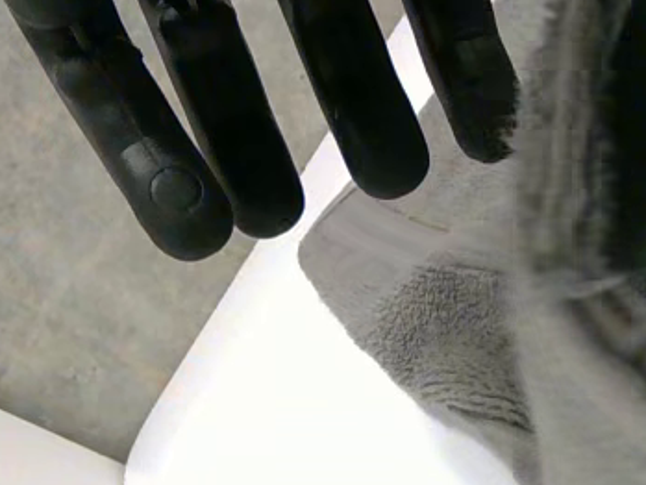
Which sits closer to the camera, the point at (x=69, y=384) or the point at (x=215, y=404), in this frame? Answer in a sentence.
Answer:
Of the point at (x=69, y=384) and the point at (x=215, y=404), nearest the camera position is the point at (x=215, y=404).
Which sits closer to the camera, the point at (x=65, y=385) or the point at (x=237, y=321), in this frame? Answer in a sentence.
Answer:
Of the point at (x=65, y=385) and the point at (x=237, y=321), nearest the camera position is the point at (x=237, y=321).
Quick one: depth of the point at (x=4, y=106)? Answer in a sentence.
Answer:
From the viewpoint of this photo, the point at (x=4, y=106) is 0.657 meters away.
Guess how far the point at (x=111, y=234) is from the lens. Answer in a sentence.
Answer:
The camera depth at the point at (x=111, y=234) is 0.693 meters.
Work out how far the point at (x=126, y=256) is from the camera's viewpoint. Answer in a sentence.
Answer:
Seen from the camera, the point at (x=126, y=256) lies at a depth of 0.699 meters.
